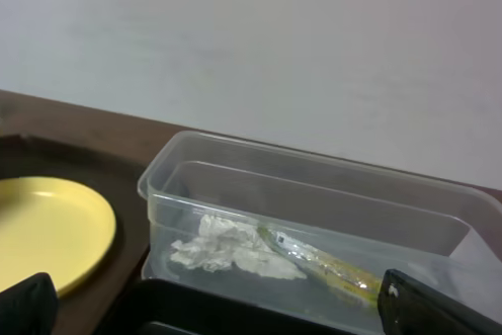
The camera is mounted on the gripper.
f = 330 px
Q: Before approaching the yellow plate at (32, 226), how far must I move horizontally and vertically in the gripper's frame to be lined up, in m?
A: Move the gripper 0.19m left and 0.11m down.
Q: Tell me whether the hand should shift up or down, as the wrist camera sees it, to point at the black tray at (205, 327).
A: The gripper should go down.
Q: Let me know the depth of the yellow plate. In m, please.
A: Approximately 0.34m.
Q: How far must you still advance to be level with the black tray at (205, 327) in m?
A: About 0.11m.
